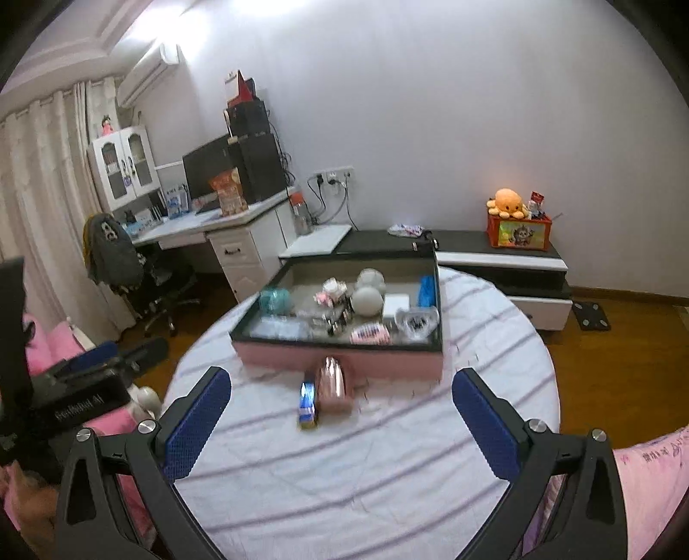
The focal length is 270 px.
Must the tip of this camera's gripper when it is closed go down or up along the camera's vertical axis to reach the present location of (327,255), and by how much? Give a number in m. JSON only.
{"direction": "up", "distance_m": 0.113}

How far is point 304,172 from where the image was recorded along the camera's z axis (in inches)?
58.36

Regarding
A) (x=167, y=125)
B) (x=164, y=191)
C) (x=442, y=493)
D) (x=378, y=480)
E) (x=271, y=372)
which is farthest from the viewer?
(x=164, y=191)

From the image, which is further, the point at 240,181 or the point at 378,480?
the point at 240,181

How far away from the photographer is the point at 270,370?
0.355 m

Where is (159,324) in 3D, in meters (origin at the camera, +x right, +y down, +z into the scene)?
(-1.553, 0.244, 1.892)

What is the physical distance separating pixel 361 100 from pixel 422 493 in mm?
1534

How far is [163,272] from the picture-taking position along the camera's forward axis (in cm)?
165.5

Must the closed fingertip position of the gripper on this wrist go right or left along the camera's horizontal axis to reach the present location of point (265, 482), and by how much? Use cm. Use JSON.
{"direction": "left", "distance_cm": 7.8}

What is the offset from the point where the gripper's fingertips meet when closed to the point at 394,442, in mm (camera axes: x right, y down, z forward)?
(54, 112, 108)

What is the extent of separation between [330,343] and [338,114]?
4.537ft

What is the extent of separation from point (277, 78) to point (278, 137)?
0.401 meters

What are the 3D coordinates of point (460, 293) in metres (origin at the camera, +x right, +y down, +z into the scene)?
(0.201, -0.004, 0.410)

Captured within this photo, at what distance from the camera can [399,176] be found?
1.320 m

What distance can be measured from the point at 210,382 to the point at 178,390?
339 mm

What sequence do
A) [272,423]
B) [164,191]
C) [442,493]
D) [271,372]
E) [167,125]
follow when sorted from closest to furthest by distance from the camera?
[442,493] < [272,423] < [271,372] < [167,125] < [164,191]

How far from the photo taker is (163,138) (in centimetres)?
162.8

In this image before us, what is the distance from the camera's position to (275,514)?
0.185 metres

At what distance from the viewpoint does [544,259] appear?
963mm

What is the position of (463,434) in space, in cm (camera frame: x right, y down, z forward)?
(12.6, 14.1, 22.3)

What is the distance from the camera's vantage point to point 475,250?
1143 mm

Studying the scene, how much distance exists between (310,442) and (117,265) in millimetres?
1745

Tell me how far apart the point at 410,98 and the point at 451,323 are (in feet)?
4.131

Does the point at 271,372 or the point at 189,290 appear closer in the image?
the point at 271,372

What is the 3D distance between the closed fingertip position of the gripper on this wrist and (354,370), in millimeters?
194

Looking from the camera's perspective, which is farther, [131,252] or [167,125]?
[167,125]

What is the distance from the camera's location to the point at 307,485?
0.211m
